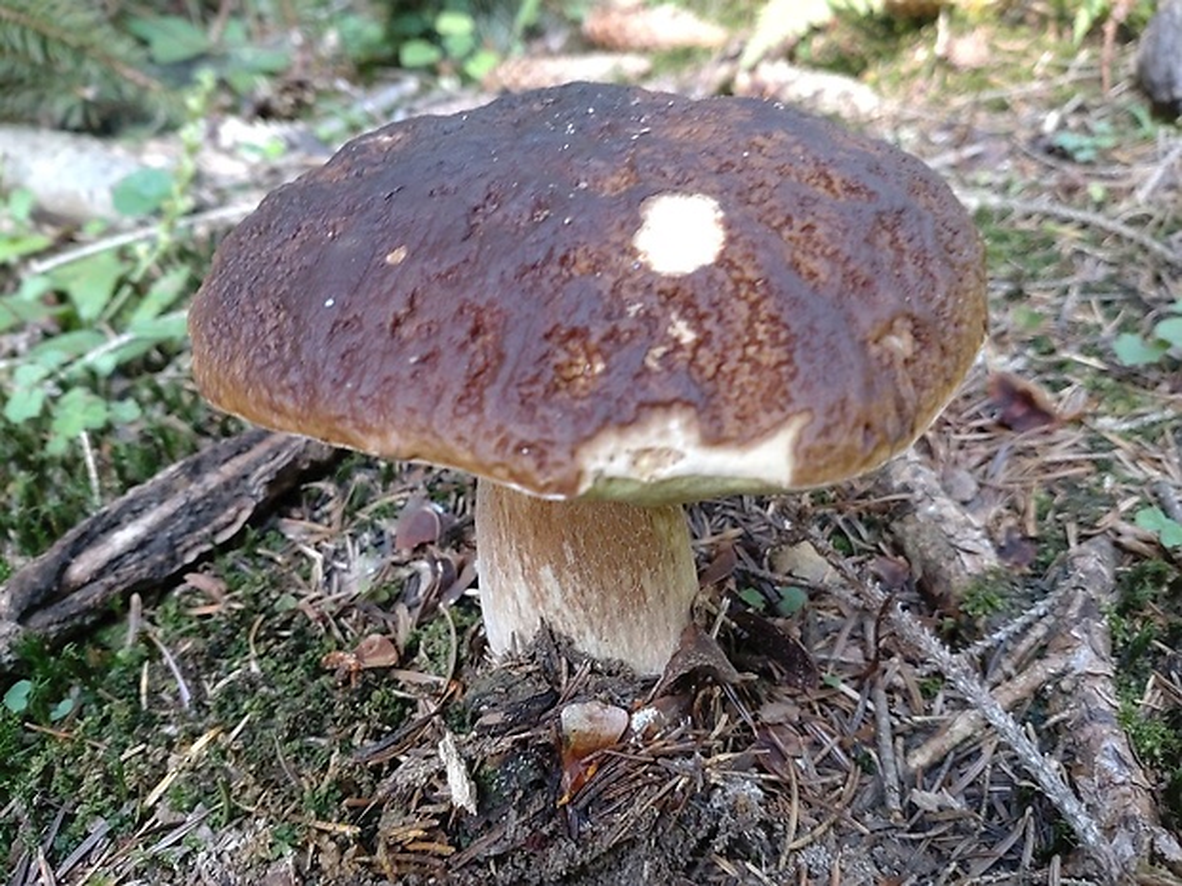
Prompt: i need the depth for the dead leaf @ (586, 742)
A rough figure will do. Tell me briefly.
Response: From the viewpoint of this photo, the dead leaf @ (586, 742) is 10in away.

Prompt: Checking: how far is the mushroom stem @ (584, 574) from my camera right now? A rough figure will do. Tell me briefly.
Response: The mushroom stem @ (584, 574) has a depth from the camera of 11in.

